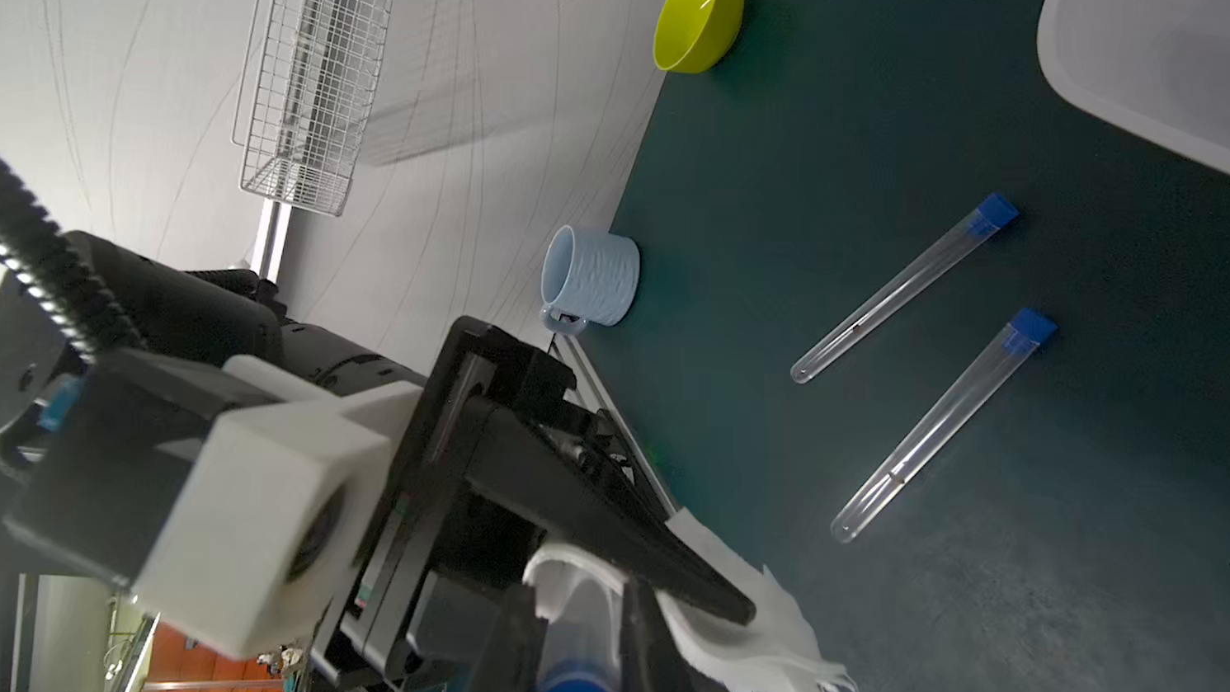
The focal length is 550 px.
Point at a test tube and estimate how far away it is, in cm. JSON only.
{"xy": [995, 213], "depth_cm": 29.0}
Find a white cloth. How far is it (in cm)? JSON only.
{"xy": [764, 656], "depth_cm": 12.8}
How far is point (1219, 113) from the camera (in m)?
0.221
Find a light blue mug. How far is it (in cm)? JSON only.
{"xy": [593, 261], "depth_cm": 60.9}
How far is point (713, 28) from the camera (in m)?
0.531
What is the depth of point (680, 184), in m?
0.593
